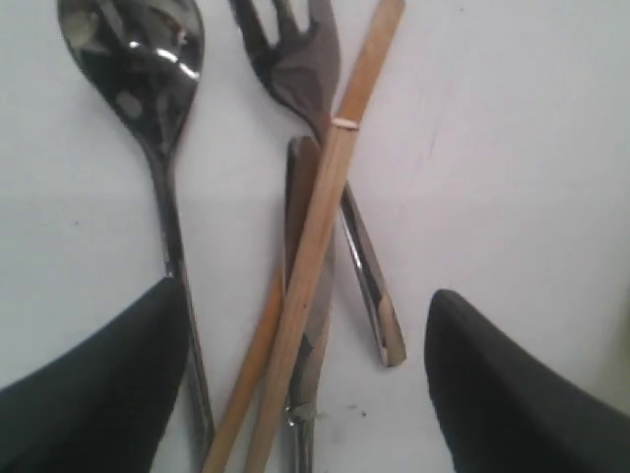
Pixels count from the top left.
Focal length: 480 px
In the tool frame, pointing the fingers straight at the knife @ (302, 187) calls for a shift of 0.1 in to the left and 1.2 in up.
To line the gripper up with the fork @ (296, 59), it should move 0.1 in to the left and 2.6 in up.
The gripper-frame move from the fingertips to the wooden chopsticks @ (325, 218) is 0.2 in to the right, 0.9 in up and 1.2 in forward.
